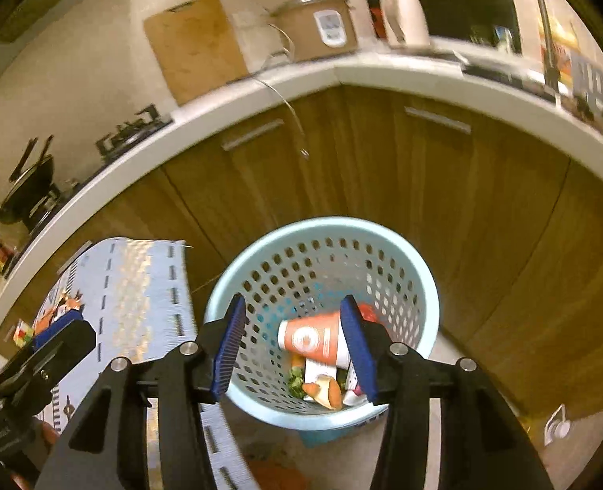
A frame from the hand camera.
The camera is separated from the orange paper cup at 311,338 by 0.357 m.
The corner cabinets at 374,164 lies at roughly 0.598 m from the camera.
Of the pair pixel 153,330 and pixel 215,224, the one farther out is pixel 215,224.
